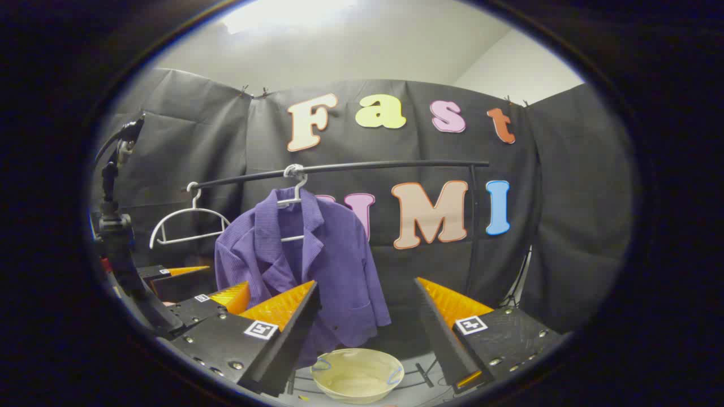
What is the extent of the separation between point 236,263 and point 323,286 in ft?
0.832

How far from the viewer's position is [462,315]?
74 millimetres

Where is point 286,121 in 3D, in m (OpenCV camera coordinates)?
(-0.385, -0.492, 0.752)

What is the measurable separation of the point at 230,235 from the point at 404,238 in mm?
636

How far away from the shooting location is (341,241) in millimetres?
466

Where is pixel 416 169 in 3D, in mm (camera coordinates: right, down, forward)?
(223, -186, 731)

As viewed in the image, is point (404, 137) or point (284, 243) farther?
point (404, 137)

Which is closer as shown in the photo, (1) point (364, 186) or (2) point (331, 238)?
(2) point (331, 238)

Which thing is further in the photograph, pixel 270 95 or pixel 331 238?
pixel 270 95

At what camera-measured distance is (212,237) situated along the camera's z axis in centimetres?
59.4

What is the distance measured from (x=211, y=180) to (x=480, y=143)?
131.6 centimetres

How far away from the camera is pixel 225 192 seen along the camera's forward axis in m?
0.638

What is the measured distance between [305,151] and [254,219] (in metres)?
0.553

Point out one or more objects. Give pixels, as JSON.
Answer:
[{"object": "cream laundry hamper", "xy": [356, 373]}]

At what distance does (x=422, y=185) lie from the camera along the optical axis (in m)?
0.728

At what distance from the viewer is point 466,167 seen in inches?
28.51

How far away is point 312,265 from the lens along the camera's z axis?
0.405m

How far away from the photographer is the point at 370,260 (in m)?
0.529
